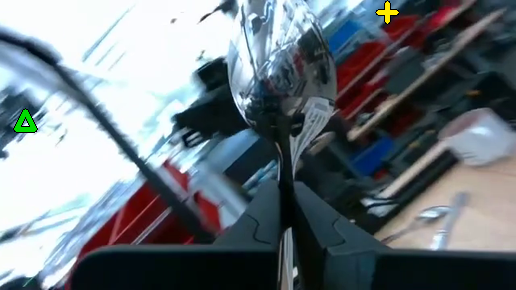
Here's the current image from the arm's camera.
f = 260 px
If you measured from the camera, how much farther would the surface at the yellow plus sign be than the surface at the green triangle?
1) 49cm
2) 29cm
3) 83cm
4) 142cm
3
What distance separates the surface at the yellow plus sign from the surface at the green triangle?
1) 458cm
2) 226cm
1
